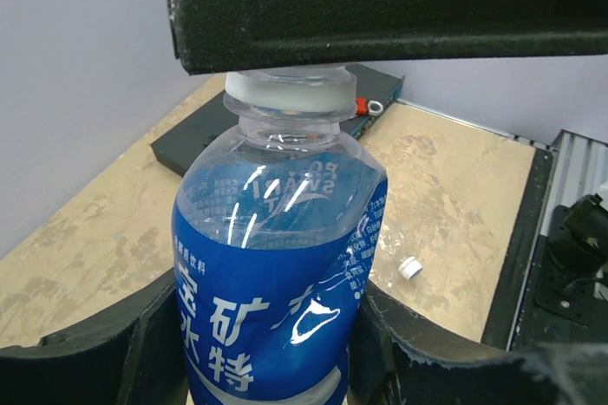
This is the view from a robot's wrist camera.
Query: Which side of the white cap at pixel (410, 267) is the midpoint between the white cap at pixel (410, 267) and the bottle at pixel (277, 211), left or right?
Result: left
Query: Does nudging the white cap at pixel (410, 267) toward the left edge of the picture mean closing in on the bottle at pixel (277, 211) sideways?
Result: yes
